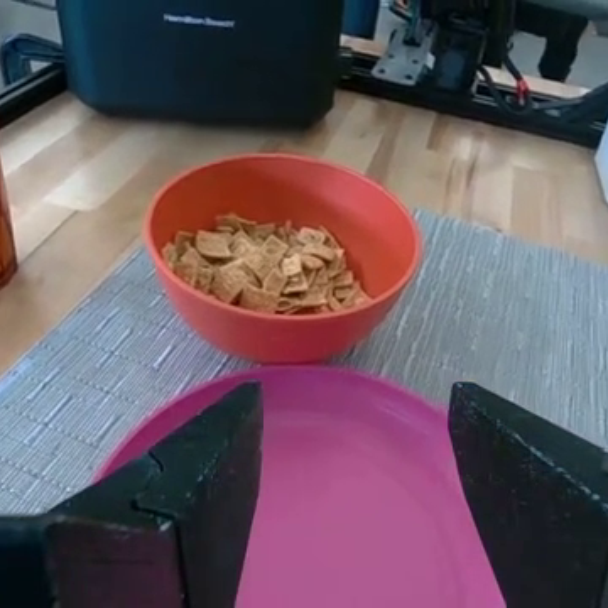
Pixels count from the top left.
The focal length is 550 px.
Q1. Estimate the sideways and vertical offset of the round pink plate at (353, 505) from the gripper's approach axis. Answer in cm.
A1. 1.1 centimetres right, 12.1 centimetres down

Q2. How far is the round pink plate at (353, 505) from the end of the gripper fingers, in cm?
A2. 16.8 centimetres

